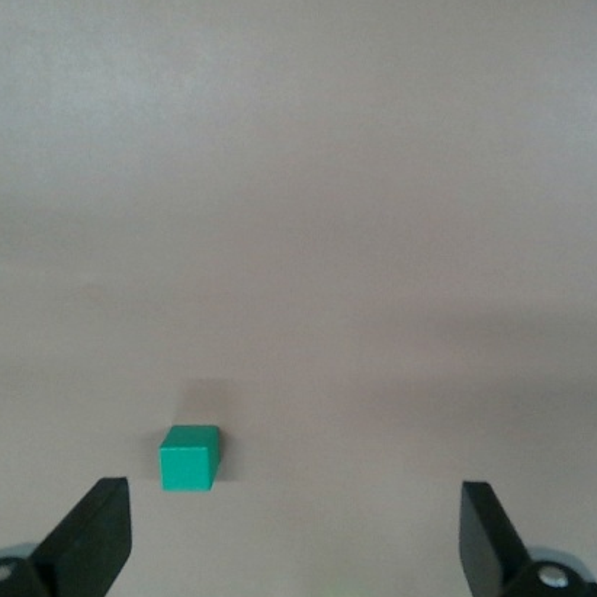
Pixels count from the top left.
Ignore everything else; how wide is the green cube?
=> 2.2 inches
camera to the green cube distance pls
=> 21.9 inches
